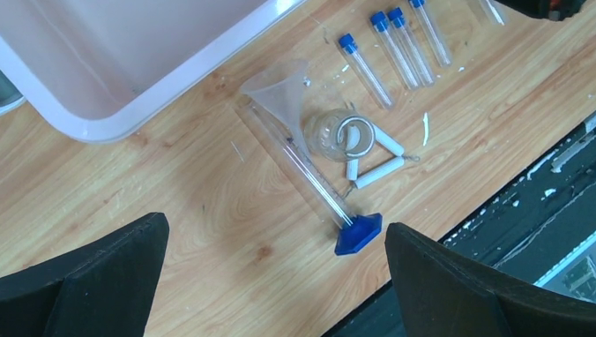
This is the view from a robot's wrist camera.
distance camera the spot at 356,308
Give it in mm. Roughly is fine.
420
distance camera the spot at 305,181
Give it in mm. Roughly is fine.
378
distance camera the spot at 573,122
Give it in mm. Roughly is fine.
443
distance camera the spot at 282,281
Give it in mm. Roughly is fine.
390
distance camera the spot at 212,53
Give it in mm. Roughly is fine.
208
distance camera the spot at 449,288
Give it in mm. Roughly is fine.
95
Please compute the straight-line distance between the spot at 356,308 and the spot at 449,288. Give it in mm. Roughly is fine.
349
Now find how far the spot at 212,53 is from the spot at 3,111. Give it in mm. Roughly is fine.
227
